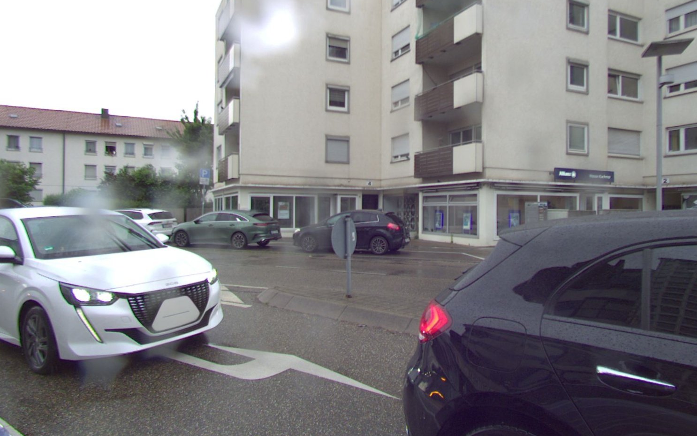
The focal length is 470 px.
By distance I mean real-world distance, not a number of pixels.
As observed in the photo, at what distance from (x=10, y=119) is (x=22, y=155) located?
4426mm

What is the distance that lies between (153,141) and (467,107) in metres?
44.5

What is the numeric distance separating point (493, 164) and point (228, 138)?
16239 mm

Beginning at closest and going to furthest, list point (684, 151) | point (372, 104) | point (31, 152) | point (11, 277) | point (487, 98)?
point (11, 277) → point (487, 98) → point (684, 151) → point (372, 104) → point (31, 152)

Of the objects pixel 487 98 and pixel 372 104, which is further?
pixel 372 104

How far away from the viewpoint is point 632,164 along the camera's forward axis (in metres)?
22.3

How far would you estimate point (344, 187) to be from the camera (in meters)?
26.0

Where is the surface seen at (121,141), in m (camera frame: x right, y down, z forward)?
(-25.35, -8.38, 53.03)

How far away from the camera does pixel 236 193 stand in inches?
961

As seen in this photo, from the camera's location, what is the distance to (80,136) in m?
51.3

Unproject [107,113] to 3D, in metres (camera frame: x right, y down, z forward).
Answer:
(-28.28, -11.98, 55.71)

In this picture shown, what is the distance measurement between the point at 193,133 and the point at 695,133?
34140mm

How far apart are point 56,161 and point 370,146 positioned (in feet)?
131

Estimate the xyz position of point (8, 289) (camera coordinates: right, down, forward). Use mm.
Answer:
(-3157, 644, 4499)

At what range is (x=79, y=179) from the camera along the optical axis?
169 feet

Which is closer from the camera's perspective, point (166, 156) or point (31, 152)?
point (31, 152)

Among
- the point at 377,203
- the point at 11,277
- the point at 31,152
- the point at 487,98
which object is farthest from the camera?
the point at 31,152

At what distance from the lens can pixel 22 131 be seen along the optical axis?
161 ft

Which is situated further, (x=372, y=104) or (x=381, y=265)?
(x=372, y=104)

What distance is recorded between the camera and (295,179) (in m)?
24.9

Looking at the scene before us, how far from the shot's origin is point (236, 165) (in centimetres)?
2374

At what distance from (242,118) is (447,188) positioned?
1084 centimetres

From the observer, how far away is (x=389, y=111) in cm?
2583
